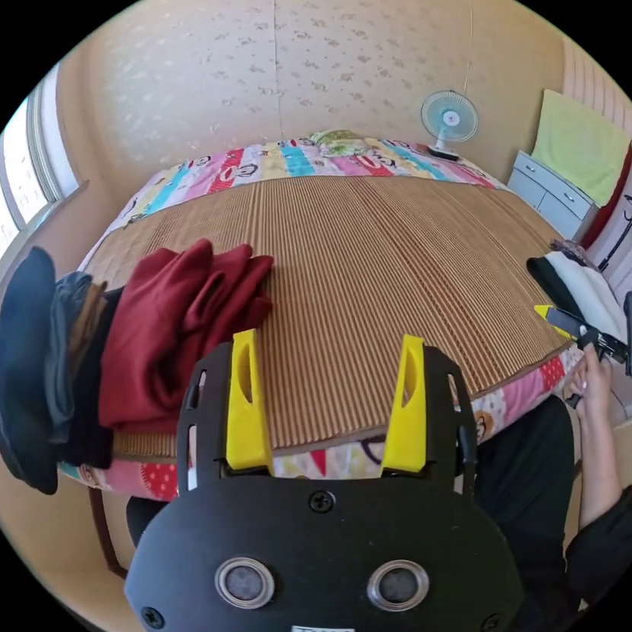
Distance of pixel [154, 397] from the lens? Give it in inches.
Somewhere near 8.4 inches.
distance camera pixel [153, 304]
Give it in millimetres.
Around 259 millimetres.
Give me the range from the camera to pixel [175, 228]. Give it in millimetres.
About 587 millimetres.
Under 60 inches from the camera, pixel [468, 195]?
Yes.
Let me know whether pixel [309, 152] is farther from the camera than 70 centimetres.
Yes.
